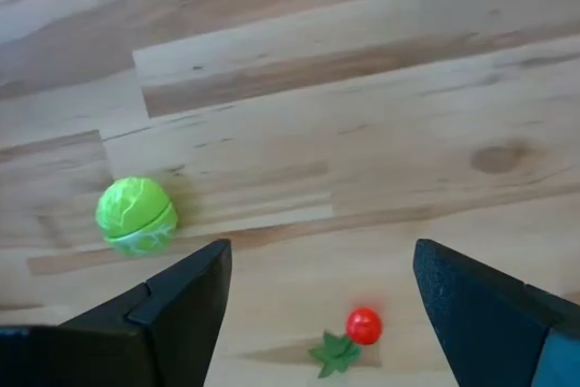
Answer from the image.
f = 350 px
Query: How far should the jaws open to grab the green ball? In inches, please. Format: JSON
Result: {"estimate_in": 1.8}
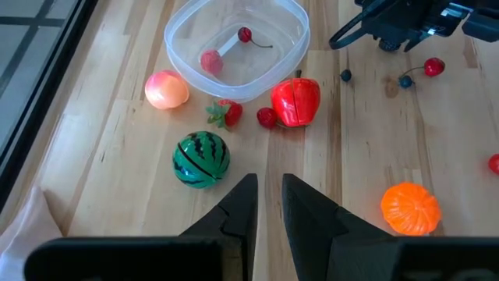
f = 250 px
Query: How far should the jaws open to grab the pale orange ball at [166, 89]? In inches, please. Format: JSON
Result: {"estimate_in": 2.1}
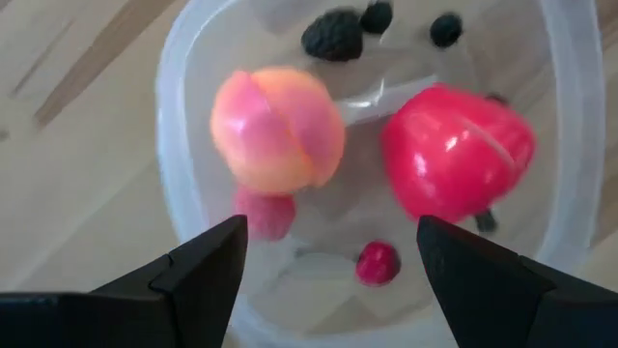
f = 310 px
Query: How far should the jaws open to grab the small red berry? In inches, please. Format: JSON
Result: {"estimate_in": 0.9}
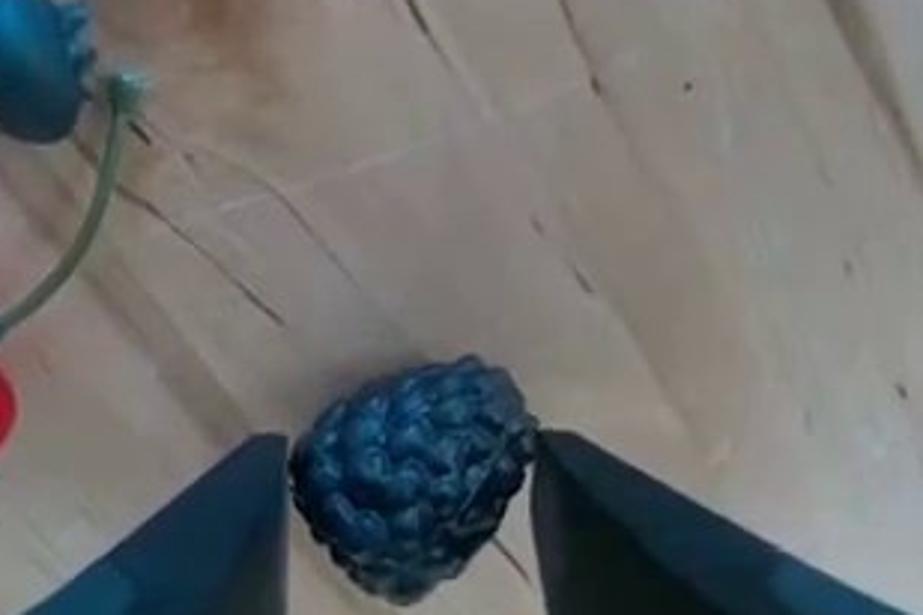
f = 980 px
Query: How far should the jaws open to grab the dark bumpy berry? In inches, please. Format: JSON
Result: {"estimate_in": 1.1}
